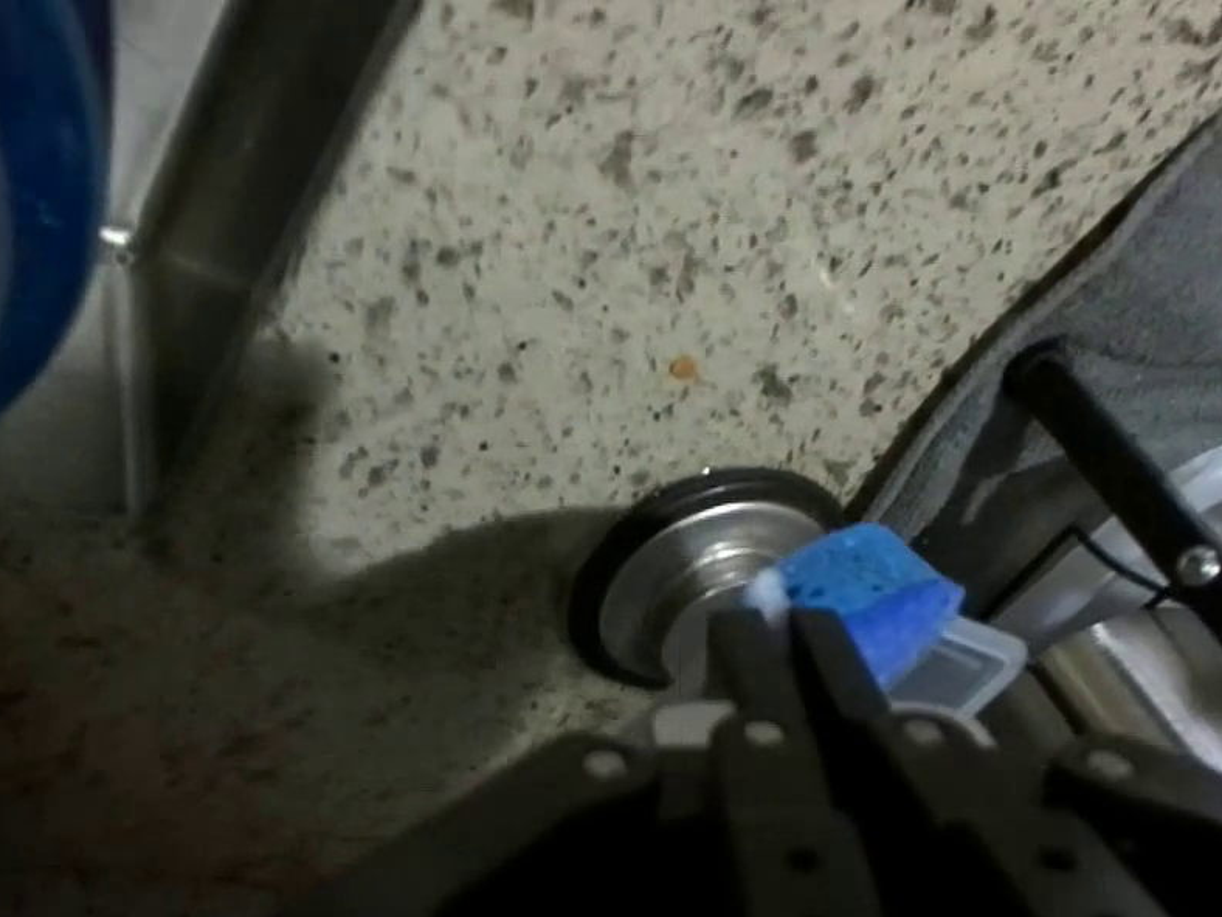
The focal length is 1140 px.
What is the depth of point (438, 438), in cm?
26.8
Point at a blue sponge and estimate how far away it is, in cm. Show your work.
Pixel: (856, 576)
Edges: (817, 541), (931, 646)
Apparent size = √((931 − 817)² + (646 − 541)²) = 155 px
True size ≈ 2.5 cm
Depth = focal length × true size ÷ apparent size = 1140 × 2.5 ÷ 155 = 18.4 cm
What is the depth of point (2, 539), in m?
0.26
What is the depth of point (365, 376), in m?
0.25
